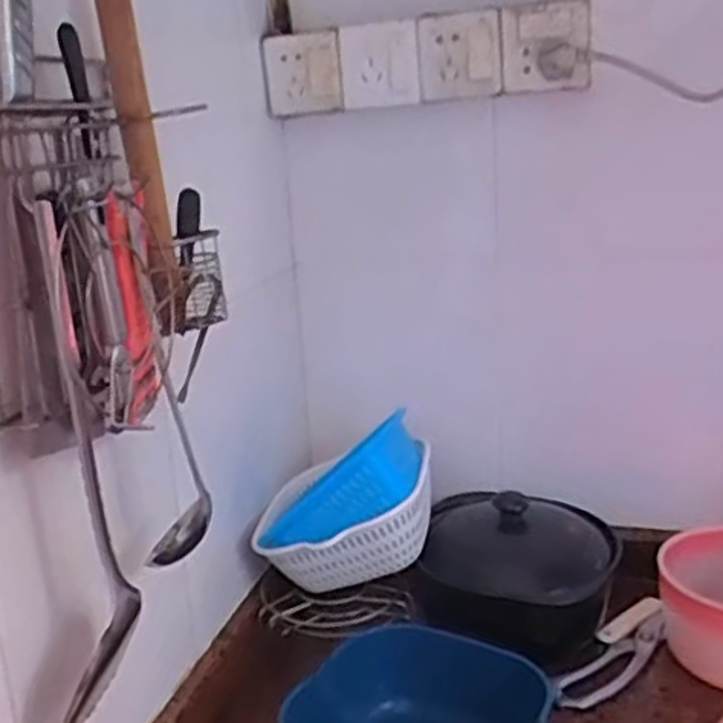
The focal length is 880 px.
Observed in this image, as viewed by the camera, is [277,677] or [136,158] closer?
[136,158]

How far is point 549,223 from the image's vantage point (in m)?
1.020

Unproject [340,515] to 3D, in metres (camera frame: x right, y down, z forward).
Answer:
(-0.021, 0.148, 0.848)

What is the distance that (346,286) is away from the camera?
110.2cm

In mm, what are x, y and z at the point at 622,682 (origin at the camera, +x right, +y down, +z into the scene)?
(249, 305, 846)

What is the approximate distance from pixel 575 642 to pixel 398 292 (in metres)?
0.479

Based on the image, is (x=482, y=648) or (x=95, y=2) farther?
(x=482, y=648)

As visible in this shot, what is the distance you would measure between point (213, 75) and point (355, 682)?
62.5cm

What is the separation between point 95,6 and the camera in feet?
2.002

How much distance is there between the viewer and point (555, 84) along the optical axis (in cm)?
84.5

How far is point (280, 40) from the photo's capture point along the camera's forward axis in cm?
93.2

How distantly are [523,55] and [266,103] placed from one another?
270 millimetres

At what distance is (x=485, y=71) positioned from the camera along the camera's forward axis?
34.24 inches

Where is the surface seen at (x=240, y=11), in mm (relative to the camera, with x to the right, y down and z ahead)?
(-124, -359, 901)

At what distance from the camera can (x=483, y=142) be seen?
0.929 metres

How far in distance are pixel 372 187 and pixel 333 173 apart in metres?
0.047

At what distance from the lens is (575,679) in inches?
33.08

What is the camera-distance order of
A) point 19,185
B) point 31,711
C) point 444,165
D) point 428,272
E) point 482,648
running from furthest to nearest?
point 428,272, point 444,165, point 482,648, point 31,711, point 19,185

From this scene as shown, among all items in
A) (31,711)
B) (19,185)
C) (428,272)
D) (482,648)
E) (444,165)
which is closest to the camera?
(19,185)

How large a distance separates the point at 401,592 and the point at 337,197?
0.443 meters

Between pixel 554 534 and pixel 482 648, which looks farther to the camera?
pixel 554 534

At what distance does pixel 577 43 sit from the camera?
0.839 metres

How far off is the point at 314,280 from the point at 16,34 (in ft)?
1.941
